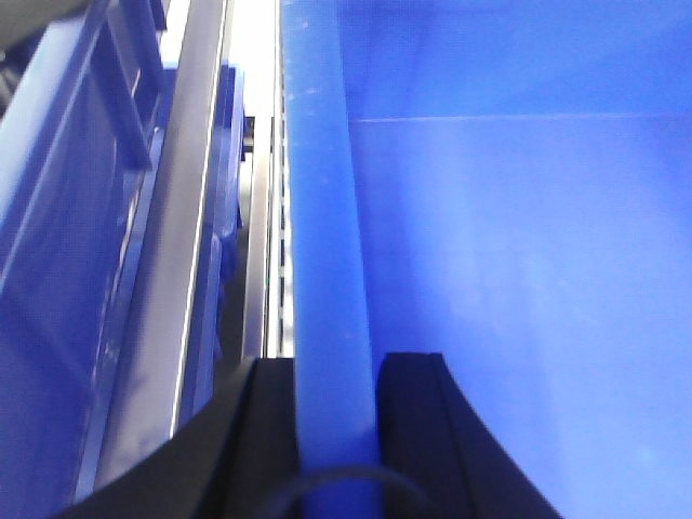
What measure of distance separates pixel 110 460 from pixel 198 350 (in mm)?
81

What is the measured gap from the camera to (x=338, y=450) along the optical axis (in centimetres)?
8.3

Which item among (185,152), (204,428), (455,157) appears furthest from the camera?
(185,152)

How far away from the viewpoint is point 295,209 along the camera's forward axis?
0.12m

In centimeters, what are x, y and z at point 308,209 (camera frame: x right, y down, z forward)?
(-0.5, -0.6, 11.7)

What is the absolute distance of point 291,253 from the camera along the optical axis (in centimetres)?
11.9

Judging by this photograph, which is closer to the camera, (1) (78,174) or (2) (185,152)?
(1) (78,174)

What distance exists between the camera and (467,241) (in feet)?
0.98

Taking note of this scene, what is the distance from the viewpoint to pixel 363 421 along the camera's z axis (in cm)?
8.7

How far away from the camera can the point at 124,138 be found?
364 millimetres

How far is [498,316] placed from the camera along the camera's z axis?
27.9 cm

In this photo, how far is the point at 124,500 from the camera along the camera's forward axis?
0.213 ft

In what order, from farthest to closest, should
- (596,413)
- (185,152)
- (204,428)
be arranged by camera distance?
1. (185,152)
2. (596,413)
3. (204,428)

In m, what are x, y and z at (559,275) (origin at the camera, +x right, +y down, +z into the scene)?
(0.120, 0.021, 0.285)

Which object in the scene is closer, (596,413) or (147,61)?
(596,413)

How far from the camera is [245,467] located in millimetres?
79

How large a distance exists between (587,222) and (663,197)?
6.1 centimetres

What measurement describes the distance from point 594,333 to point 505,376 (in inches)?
1.97

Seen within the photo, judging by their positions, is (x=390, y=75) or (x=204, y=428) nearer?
(x=204, y=428)

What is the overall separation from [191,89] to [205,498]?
0.43m

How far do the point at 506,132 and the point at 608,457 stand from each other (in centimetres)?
18.2

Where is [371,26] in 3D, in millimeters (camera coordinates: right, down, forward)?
(19, -104, 266)
